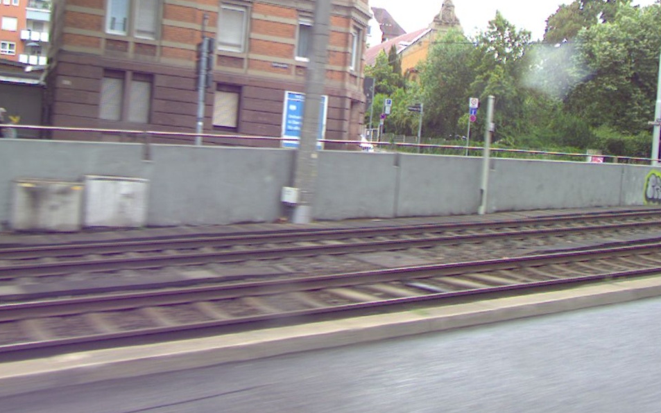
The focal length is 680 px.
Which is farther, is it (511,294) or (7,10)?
(7,10)

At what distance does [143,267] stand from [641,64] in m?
46.8

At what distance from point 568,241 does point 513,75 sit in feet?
132

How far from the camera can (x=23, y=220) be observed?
10.8 meters

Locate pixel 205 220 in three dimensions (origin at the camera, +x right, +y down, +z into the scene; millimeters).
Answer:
(-2426, 276, 13019)

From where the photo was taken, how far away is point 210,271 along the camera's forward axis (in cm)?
875

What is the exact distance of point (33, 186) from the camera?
35.6 feet

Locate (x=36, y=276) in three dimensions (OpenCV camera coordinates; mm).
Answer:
(-3559, 835, 7937)

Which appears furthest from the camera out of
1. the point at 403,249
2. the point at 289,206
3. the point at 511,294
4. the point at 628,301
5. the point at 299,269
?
the point at 289,206

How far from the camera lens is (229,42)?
2602cm

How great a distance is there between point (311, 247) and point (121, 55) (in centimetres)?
1576

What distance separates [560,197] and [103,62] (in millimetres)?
15633

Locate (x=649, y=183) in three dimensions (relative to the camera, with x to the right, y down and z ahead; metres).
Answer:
(10.52, -0.79, 24.72)

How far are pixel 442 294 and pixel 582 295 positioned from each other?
1.46 m

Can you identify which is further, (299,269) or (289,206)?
(289,206)

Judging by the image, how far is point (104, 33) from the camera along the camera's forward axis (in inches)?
926

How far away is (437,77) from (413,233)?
45.2 meters

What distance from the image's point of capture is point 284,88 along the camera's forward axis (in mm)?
26939

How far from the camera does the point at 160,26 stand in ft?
79.8

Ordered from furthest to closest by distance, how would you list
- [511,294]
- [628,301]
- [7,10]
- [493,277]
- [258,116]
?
[7,10] > [258,116] > [493,277] > [628,301] > [511,294]

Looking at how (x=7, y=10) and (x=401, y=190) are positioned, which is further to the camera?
(x=7, y=10)

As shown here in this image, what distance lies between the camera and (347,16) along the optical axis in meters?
27.9

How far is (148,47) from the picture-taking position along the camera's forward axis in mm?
24296
